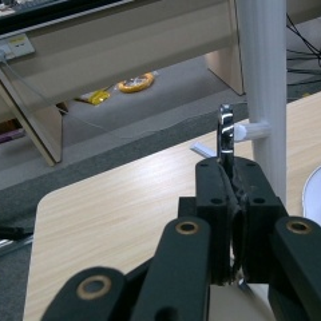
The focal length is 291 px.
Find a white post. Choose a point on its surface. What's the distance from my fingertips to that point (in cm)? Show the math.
Where the fingertips would meet: at (226, 179), depth ≈ 11.4 cm
White post: at (262, 74), depth ≈ 14.3 cm
Ahead = object depth − fingertip depth = 14.3 − 11.4 = 2.9 cm
Right of the fingertips ≈ 2.0 cm
Down from the fingertips ≈ -5.0 cm
Straight-line distance = √(ahead² + right² + down²) = √(2.9² + 2.0² + (-5.0)²) = 6.1 cm
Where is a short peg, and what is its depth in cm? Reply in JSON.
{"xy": [249, 130], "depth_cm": 15.1}
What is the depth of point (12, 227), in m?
1.365
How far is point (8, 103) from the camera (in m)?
1.254
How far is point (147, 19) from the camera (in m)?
1.356
